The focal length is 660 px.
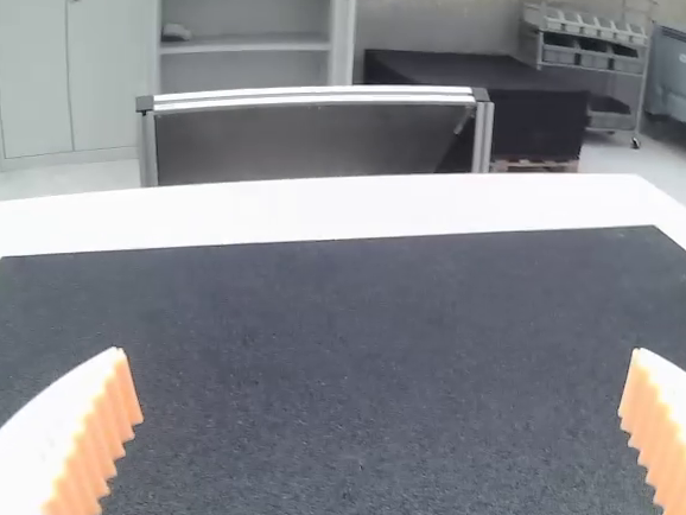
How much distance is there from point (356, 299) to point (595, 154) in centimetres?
364.4

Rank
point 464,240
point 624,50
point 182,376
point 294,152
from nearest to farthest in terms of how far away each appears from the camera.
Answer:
1. point 182,376
2. point 464,240
3. point 294,152
4. point 624,50

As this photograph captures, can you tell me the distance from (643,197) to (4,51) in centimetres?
333.4

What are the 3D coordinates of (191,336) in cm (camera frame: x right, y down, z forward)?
(-15.2, 7.8, 63.3)

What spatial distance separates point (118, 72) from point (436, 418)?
3227mm

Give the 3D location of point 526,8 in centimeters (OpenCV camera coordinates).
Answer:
(121.8, -169.6, 400.4)

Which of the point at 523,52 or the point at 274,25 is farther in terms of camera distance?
the point at 523,52

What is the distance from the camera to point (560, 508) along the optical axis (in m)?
0.443

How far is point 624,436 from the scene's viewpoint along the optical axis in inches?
20.37

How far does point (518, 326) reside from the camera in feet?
2.225

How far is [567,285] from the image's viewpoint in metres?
0.767

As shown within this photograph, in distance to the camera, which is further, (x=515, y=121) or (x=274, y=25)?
(x=274, y=25)

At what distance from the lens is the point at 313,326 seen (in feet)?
2.171

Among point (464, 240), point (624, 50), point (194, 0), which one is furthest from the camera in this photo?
point (624, 50)

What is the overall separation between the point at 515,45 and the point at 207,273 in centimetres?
398.1

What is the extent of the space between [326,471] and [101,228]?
554 mm

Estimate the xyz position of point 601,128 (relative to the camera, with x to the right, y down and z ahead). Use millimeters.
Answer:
(1798, -913, 4219)

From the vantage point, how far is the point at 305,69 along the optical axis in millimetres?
3699

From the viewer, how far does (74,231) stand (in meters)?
0.857

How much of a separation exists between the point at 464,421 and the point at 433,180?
24.32 inches

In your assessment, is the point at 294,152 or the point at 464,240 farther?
the point at 294,152

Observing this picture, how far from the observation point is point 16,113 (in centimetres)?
321.7

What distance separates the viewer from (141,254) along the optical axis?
78.4cm
